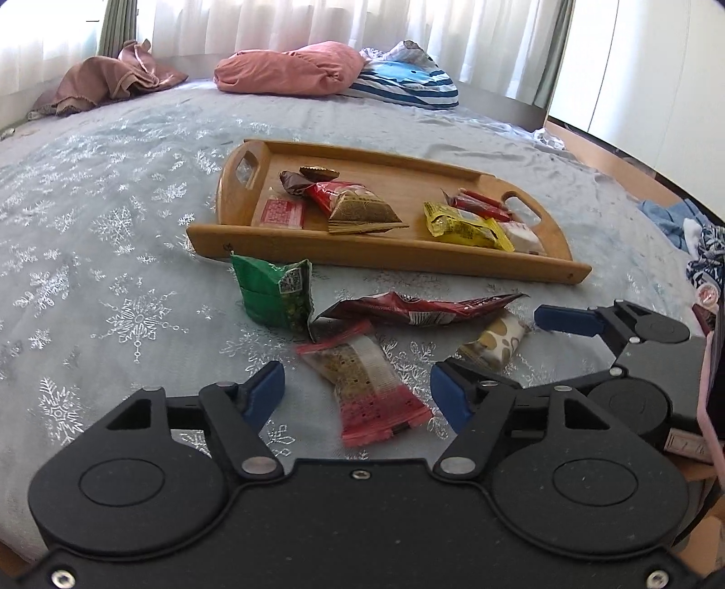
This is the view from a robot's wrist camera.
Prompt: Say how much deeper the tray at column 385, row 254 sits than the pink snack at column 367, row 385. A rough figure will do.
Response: around 10 cm

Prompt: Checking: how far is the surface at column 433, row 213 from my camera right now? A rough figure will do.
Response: around 32 cm

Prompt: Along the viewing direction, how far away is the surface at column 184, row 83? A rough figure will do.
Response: around 119 cm

